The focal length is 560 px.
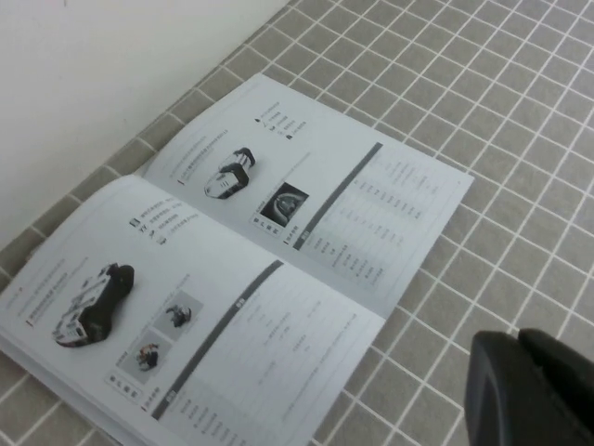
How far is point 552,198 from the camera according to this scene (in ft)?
2.015

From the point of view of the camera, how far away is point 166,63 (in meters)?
0.599

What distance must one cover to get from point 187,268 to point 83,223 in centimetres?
11.3

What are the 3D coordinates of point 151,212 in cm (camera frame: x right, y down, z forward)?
(-13.7, -1.7, 54.3)

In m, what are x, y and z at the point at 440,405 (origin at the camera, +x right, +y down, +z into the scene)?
(0.127, 0.152, 0.489)

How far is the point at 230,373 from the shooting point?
0.463m

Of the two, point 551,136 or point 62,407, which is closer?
point 62,407

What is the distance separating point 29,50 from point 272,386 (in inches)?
12.90

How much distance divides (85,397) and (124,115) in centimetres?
28.7

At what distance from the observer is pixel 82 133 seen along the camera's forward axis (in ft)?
1.803

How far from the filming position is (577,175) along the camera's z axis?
63.4 centimetres

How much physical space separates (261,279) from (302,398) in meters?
0.112

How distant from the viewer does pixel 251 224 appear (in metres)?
0.558

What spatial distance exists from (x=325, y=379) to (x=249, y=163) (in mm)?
251

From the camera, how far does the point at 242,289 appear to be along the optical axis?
0.499m

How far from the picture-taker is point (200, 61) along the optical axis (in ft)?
2.144

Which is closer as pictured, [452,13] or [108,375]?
[108,375]

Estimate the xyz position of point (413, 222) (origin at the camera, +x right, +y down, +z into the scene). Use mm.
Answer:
(122, -8, 571)

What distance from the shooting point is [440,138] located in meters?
0.655

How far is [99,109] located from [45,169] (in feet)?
0.253

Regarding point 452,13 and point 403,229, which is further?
point 452,13
